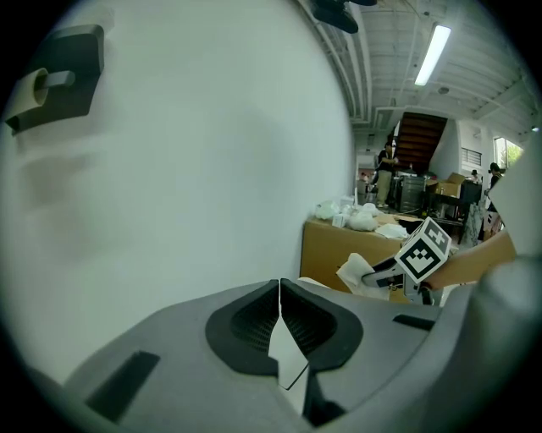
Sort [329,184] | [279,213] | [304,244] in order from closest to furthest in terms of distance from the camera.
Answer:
[279,213] < [304,244] < [329,184]

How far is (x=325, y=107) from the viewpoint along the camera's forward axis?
83.7 centimetres

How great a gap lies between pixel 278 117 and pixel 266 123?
0.277ft

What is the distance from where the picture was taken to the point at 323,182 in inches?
35.65

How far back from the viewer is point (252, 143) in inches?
13.03

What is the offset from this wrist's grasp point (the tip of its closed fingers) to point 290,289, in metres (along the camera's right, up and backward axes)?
(0.005, -0.002, 0.022)

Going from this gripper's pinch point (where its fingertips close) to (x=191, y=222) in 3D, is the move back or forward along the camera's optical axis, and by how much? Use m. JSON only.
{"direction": "forward", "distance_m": 0.130}

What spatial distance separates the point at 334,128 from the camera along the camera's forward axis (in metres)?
1.107

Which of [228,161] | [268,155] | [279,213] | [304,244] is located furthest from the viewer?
[304,244]

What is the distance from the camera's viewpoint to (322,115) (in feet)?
2.555

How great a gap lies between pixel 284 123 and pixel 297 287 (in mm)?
542

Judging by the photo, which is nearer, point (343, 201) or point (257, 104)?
point (257, 104)

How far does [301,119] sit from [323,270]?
0.812 meters

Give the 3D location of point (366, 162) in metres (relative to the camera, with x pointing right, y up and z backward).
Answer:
(3.269, 1.907, -3.753)

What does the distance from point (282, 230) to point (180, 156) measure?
17.02 inches

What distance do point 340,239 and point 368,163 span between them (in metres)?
4.775

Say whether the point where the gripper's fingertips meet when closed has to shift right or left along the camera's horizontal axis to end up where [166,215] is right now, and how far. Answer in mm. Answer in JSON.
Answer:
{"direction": "left", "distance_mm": 207}

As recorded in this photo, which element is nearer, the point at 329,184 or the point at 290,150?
the point at 290,150

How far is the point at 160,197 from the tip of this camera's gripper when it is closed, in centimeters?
23.8

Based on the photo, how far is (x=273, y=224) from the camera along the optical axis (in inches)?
18.65

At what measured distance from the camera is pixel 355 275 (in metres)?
0.265

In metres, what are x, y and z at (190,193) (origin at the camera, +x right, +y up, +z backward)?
(-0.167, 0.047, -0.228)

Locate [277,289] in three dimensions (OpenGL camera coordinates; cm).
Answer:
(0.3, -6.1, -9.7)

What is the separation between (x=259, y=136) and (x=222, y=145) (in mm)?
138

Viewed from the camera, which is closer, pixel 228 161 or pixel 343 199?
pixel 228 161

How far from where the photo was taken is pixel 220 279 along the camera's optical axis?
1.025ft

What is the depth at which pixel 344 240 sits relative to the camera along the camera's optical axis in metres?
0.568
